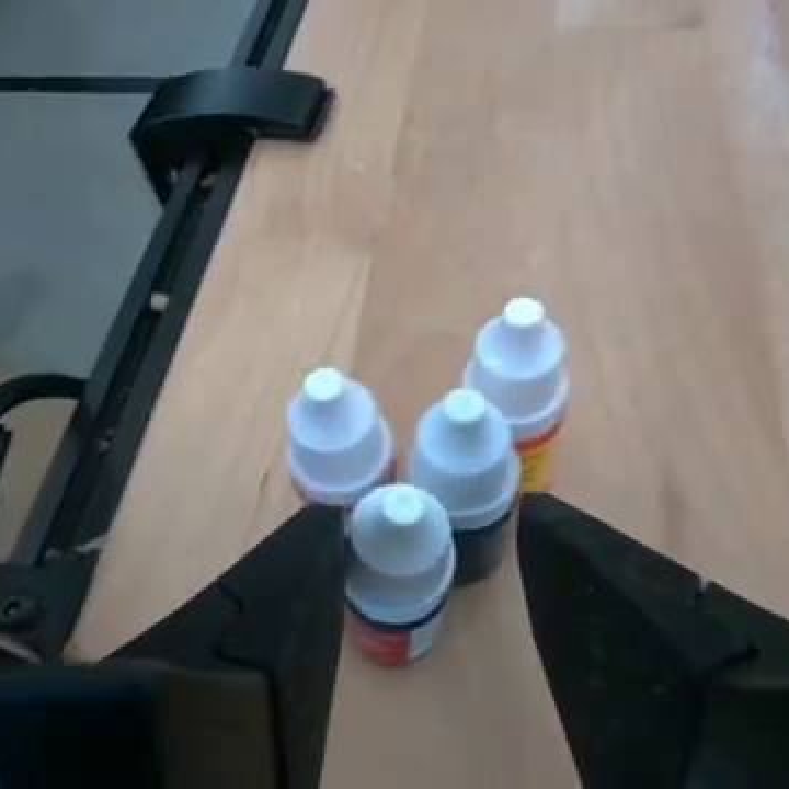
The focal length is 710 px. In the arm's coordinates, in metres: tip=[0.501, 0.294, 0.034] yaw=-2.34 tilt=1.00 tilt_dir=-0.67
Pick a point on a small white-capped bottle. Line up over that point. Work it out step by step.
Small white-capped bottle: pixel (516, 371)
Where the gripper would land: (433, 516)
Error right in the picture ≈ 0.014 m
Error up in the picture ≈ 0.020 m
Picture right, in the arm's axes = (cos(yaw), sin(yaw)) = (cos(-2.34), sin(-2.34)) = (-0.696, -0.718)
Picture up, in the arm's axes = (-sin(yaw), cos(yaw)) = (0.718, -0.696)
Move = error right × picture right + error up × picture up = 0.014 × (-0.696, -0.718) + 0.020 × (0.718, -0.696) = (0.005, -0.024) m
Target = tip + move = (0.501, 0.294) + (0.005, -0.024) = (0.506, 0.270) m
Length of the move = √(0.005² + (-0.024)²) = 0.025 m
Lined up to begin with (within 0.02 m)? 0.025 ≥ 0.02, so no
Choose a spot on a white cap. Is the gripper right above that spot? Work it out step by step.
White cap: pixel (340, 435)
Where the gripper would land: (433, 516)
Error right in the picture ≈ -0.013 m
Error up in the picture ≈ 0.009 m
Picture right, in the arm's axes = (cos(yaw), sin(yaw)) = (cos(-2.34), sin(-2.34)) = (-0.696, -0.718)
Picture up, in the arm's axes = (-sin(yaw), cos(yaw)) = (0.718, -0.696)
Move = error right × picture right + error up × picture up = -0.013 × (-0.696, -0.718) + 0.009 × (0.718, -0.696) = (0.016, 0.003) m
Target = tip + move = (0.501, 0.294) + (0.016, 0.003) = (0.517, 0.297) m
Length of the move = √(0.016² + 0.003²) = 0.016 m
Lined up (within 0.02 m)? 0.016 < 0.02, so yes
